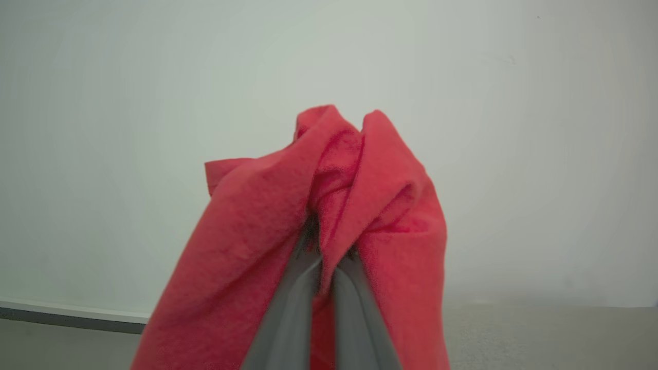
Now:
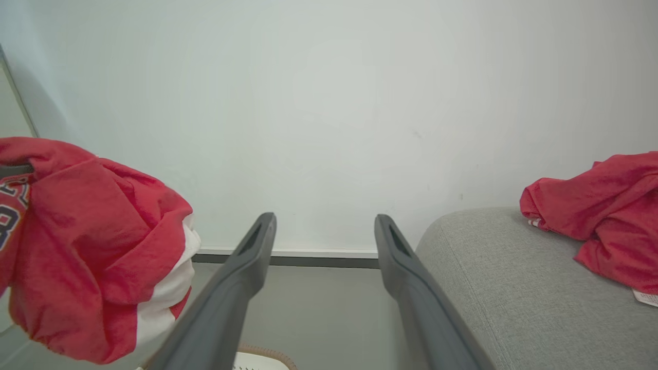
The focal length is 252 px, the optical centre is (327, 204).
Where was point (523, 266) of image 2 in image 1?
out of view
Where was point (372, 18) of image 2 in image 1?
[278, 81]
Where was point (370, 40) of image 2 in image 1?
[274, 102]
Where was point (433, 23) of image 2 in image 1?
[338, 103]
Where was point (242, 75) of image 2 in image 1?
[116, 101]
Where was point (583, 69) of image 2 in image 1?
[464, 173]
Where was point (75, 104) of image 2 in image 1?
out of view
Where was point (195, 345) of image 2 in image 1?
on the gripper
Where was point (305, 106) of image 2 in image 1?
[191, 152]
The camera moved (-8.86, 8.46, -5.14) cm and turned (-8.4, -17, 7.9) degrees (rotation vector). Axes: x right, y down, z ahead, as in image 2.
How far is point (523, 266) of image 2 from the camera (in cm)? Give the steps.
In image 1: out of view, so can't triangulate
Depth by eye ~ 30.5 cm
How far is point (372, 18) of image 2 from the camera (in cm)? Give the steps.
In image 1: (278, 81)
Lens distortion: small
With the camera's turn undone = (278, 81) rotated by (8.4, 17, -7.9) degrees = (332, 39)
Parallax in x = 332 - 372 = -40 px
Pixels from centre = 332 - 327 = 5 px
Depth = (focal length * move right - pixels from centre * move ahead) / parallax = (252 * (-8.86) - 5 * (-5.14)) / (-40) = (-2232.72 - (-25.7)) / (-40) = -2207.02 / (-40) = 55.2 cm
